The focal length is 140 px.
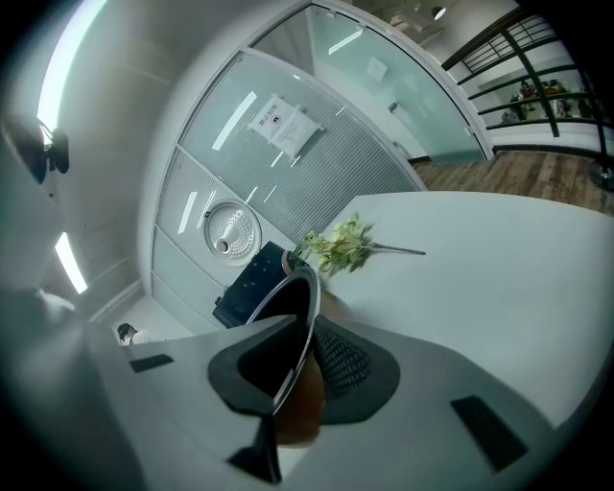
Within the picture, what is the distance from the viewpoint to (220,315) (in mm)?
290

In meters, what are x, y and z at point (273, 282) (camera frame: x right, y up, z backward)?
(-0.070, -0.085, -0.310)

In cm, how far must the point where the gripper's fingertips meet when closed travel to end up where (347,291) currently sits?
24.6

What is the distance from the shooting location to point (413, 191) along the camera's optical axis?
1.001 metres

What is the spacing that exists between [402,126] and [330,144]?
1.673 meters

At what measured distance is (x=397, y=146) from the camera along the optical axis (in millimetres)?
1936

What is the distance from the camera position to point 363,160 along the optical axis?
0.971 m

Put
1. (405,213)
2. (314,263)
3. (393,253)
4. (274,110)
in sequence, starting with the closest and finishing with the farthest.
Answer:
(393,253) < (405,213) < (314,263) < (274,110)

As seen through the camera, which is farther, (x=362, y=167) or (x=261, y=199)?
(x=261, y=199)

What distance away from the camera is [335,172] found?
40.49 inches

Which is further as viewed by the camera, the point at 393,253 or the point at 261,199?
the point at 261,199

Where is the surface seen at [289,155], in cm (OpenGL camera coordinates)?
(-12.2, 67.2, -99.9)

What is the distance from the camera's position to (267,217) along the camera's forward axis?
4.007ft

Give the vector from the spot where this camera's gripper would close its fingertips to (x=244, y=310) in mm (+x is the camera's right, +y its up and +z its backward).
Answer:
(-124, -89, -174)

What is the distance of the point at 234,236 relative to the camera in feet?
1.738

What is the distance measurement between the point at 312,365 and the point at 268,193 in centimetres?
121.0

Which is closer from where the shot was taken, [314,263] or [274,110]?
[314,263]

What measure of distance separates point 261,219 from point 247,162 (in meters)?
0.493

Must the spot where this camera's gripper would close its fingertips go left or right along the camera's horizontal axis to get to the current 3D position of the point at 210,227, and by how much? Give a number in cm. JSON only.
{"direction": "left", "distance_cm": 38.0}

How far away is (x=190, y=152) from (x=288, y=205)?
44.69 inches

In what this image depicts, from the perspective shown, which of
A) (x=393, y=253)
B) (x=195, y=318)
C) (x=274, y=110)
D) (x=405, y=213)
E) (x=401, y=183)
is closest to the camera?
(x=393, y=253)

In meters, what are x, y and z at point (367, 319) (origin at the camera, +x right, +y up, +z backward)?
(0.107, -0.130, -0.220)

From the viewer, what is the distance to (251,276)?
296mm

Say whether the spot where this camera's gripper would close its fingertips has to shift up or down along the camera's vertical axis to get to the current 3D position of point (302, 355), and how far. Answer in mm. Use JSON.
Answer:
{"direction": "down", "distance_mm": 31}

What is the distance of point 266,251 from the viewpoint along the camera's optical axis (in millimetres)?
350

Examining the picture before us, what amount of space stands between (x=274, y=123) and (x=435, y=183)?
6.246 ft

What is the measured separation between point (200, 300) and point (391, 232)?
2547 millimetres
